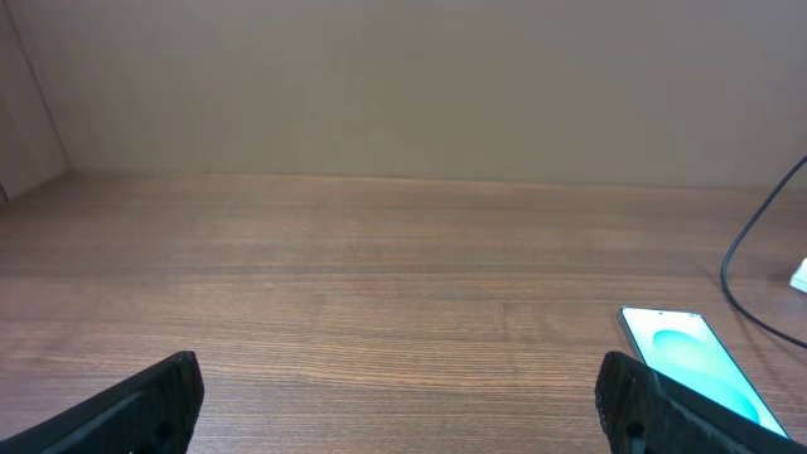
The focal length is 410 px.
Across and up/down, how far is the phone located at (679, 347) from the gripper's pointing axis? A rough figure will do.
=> right by 0.22 metres, then down by 0.16 metres
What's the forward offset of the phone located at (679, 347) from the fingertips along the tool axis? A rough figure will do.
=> 0.18 metres
